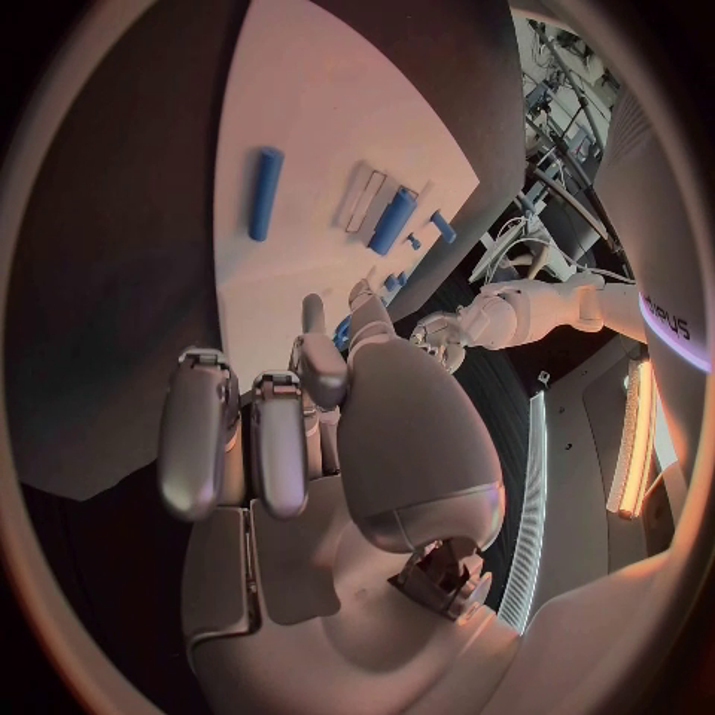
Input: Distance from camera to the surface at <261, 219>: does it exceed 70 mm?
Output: yes
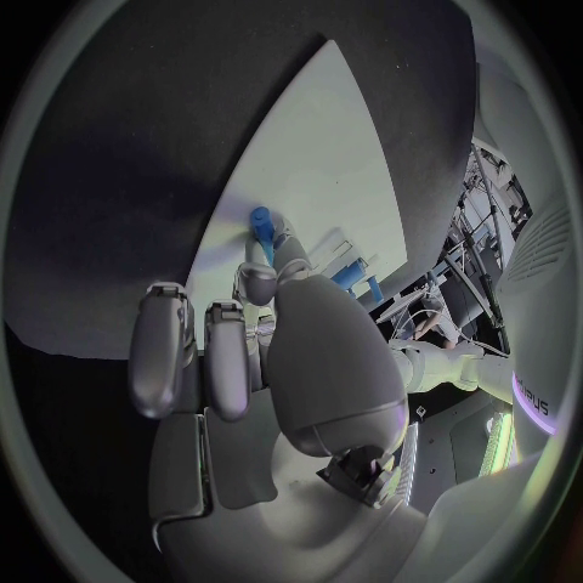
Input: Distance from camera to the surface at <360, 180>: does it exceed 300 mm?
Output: no
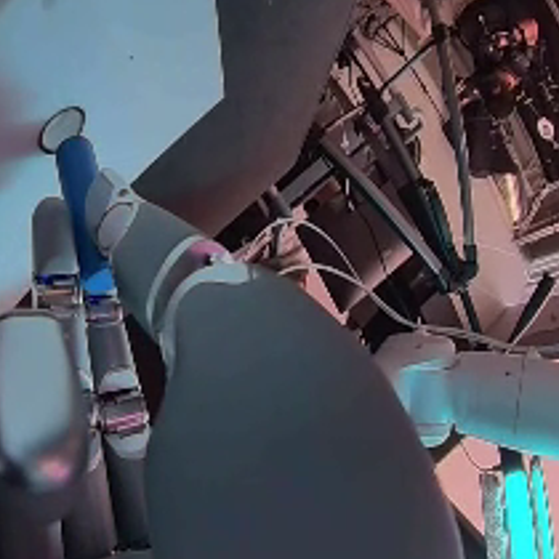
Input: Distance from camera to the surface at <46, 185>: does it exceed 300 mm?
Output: no
